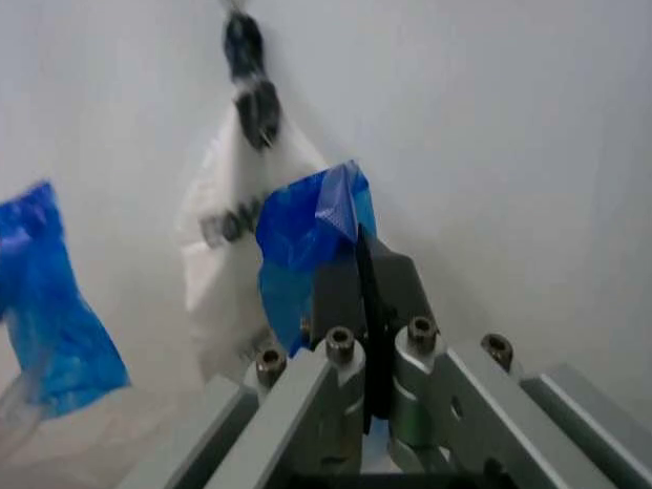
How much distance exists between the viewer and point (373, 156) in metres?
0.427

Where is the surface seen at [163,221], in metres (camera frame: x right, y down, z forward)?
(-0.236, -0.025, 0.492)

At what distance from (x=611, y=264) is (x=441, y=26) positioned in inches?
12.18

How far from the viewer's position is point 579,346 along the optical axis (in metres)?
0.464

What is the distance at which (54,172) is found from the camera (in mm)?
492

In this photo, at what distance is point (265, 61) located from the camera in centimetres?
40.9

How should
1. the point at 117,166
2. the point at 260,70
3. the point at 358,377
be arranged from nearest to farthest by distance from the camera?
the point at 358,377 → the point at 260,70 → the point at 117,166

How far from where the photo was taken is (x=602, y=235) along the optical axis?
0.420 meters

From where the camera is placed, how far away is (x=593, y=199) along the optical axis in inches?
16.14

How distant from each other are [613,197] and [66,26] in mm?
693

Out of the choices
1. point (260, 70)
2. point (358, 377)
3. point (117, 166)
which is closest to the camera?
point (358, 377)

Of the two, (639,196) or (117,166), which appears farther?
(117,166)

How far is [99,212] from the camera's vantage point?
0.502 metres

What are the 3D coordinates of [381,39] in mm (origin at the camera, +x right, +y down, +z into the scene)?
(64, -175, 388)

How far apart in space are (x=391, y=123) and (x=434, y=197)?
8.9 cm

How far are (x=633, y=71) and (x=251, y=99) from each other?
419 mm

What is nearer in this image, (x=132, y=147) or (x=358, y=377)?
(x=358, y=377)

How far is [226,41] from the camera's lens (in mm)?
397

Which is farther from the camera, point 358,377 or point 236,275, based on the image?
point 236,275

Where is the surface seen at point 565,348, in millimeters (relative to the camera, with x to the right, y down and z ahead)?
(327, 107, 466)

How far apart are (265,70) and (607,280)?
47.1 cm

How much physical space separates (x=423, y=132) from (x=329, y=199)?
315 millimetres

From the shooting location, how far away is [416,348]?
0.278 ft
